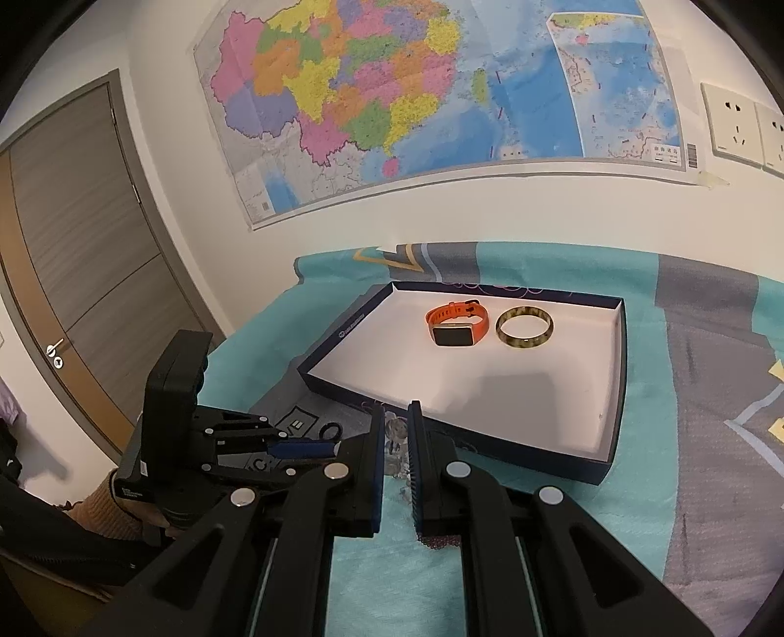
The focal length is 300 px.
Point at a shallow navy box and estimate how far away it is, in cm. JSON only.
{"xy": [545, 407], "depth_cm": 21.4}
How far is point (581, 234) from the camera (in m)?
0.310
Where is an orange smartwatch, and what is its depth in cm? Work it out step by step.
Position in the image: (453, 334)
Edges: (429, 327), (489, 321)
Apparent span = sqrt((489 - 429)**2 + (327 - 321)**2) = 60 px
Actual span ~ 6.3 cm
Depth = focal length * actual span / apparent span = 300 * 6.3 / 60 = 31.5 cm
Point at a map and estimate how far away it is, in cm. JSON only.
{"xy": [328, 98], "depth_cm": 36.5}
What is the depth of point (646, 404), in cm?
17.4
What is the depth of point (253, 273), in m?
0.886
